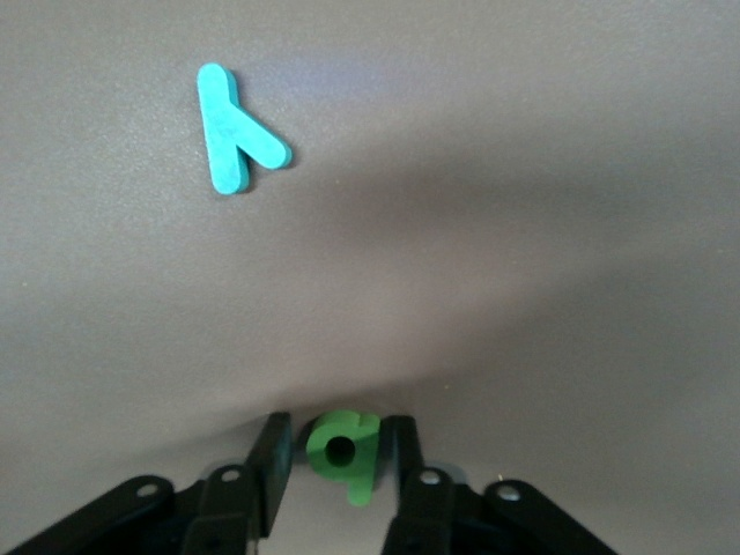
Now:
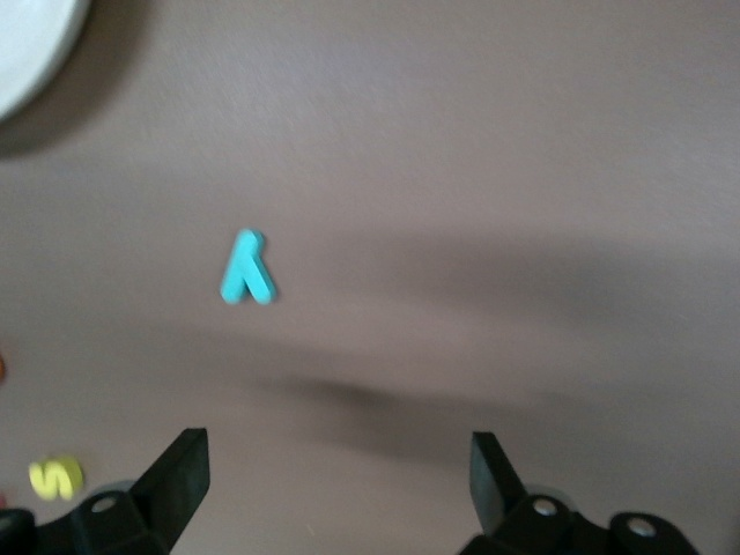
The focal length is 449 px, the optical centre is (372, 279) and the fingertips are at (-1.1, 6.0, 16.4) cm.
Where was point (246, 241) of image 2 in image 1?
[214, 83]
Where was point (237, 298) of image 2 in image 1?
[239, 180]
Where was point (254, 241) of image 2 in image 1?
[225, 80]
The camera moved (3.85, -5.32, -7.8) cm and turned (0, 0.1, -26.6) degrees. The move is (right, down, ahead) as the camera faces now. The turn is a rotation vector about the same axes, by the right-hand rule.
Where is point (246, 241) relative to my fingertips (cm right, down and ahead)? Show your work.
In image 1: (214, 83)
Lens distortion: small
Without the rotation = (214, 83) rotated by (0, -0.1, 26.6) degrees = (318, 33)
Parallax in y = 33 - 241 = -208 px
Pixels from centre = 33 - 279 = -246 px
Depth = (focal length * move down - pixels from centre * move ahead) / parallax = (449 * (-5.32) - (-246) * (-7.8)) / (-208) = (-2388.68 - 1918.8) / (-208) = -4307.48 / (-208) = 20.7 cm
Right of the camera = (x - centre x) * depth / focal length = (246 - 372) * 20.7 / 449 = -5.8 cm
Down from the camera = (y - centre y) * depth / focal length = (241 - 279) * 20.7 / 449 = -1.8 cm
From the fingertips = (right, down, depth) - fingertips = (-5.8, -1.8, 20.7) - (-1.1, 6.0, 16.4) = (-4.7, -7.8, 4.3) cm
Would the fingertips close on that exact spot? no
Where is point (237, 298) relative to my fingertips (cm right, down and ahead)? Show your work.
In image 1: (239, 180)
Lens distortion: small
Without the rotation = (239, 180) rotated by (0, -0.1, 26.6) degrees = (297, 131)
Parallax in y = 131 - 298 = -167 px
Pixels from centre = 131 - 279 = -148 px
Depth = (focal length * move down - pixels from centre * move ahead) / parallax = (449 * (-5.32) - (-148) * (-7.8)) / (-167) = (-2388.68 - 1154.4) / (-167) = -3543.08 / (-167) = 21.2 cm
Right of the camera = (x - centre x) * depth / focal length = (237 - 372) * 21.2 / 449 = -6.4 cm
Down from the camera = (y - centre y) * depth / focal length = (298 - 279) * 21.2 / 449 = 0.9 cm
From the fingertips = (right, down, depth) - fingertips = (-6.4, 0.9, 21.2) - (-1.1, 6.0, 16.4) = (-5.3, -5.1, 4.8) cm
Would the fingertips close on that exact spot? no
